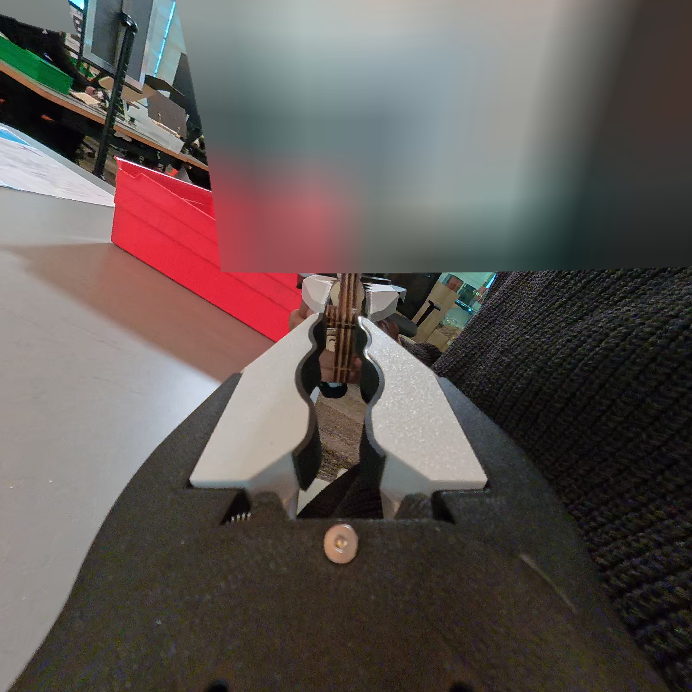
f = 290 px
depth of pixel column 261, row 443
Approximately 7.2 centimetres.
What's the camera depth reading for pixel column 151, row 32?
Approximately 100.5 centimetres.
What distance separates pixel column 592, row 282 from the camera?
Approximately 15.5 centimetres.
